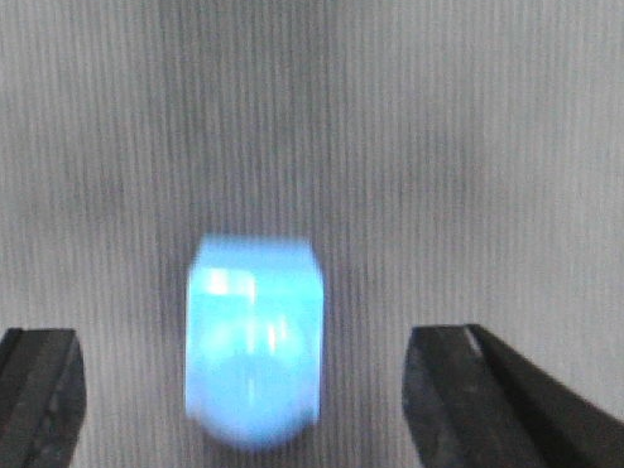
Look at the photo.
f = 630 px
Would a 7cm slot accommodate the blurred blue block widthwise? Yes
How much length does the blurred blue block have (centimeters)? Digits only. 5.5
